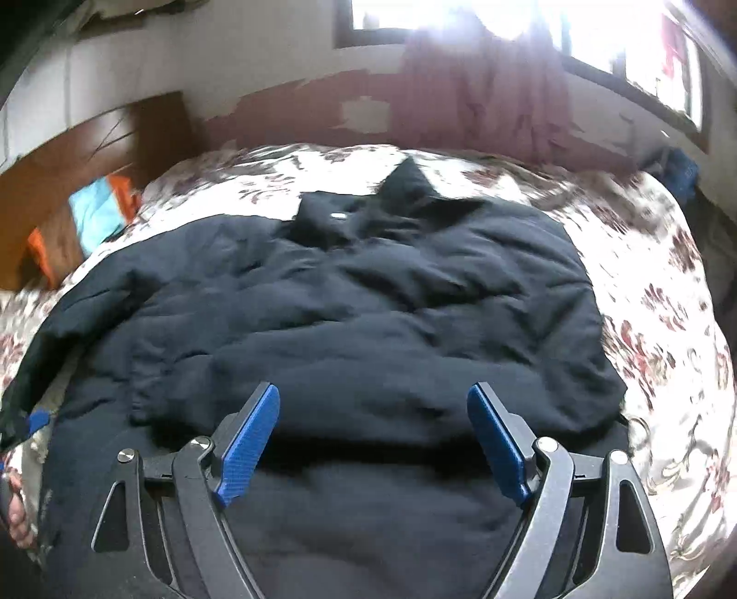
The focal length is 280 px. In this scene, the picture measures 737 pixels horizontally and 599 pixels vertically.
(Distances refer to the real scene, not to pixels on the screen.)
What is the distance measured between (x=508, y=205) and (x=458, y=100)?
82.1 cm

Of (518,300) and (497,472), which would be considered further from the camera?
(518,300)

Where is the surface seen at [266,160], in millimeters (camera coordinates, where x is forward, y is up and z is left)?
(839, 513, 359)

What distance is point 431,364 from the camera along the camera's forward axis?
0.509 ft

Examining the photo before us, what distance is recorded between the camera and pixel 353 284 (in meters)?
0.221

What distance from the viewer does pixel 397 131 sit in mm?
925

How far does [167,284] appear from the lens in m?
0.261

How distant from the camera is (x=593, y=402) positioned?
12.6 centimetres

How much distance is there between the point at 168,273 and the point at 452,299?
0.985 ft

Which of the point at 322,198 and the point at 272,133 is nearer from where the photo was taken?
the point at 322,198

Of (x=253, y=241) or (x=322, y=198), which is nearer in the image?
(x=253, y=241)

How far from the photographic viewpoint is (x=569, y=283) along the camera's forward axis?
184mm

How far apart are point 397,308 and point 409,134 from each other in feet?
3.212

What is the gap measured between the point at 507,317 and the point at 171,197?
1156 millimetres

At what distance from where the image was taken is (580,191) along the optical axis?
66.7cm

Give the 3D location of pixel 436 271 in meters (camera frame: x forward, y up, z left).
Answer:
(0.209, 0.028, -0.050)

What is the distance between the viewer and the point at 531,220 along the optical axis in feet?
0.792

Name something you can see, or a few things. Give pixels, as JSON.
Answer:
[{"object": "bright window", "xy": [384, 14]}, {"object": "wooden headboard", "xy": [92, 152]}, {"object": "floral bedspread", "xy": [663, 322]}, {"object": "large dark navy padded jacket", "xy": [359, 317]}]
